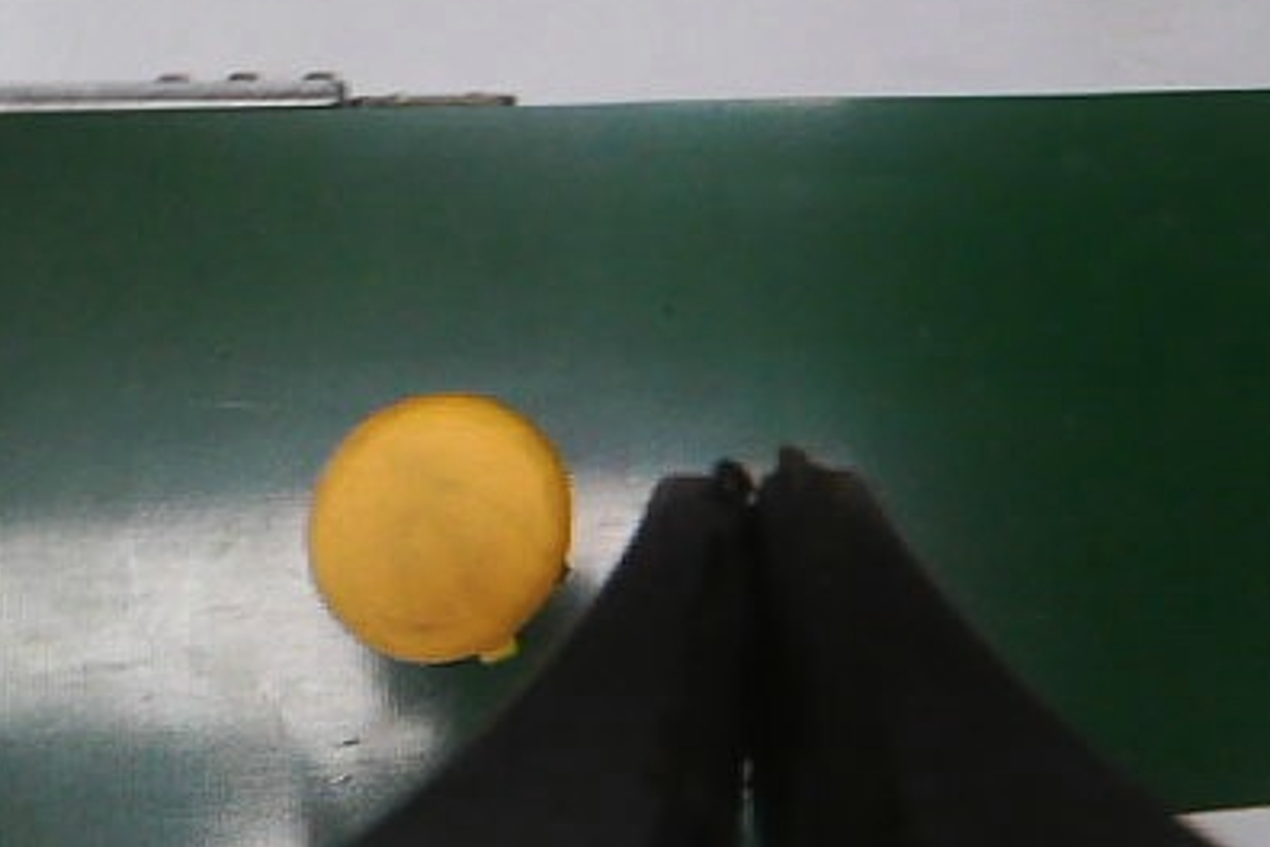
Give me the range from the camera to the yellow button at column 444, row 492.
The depth is 24.0 cm.
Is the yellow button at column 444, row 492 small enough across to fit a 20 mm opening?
no
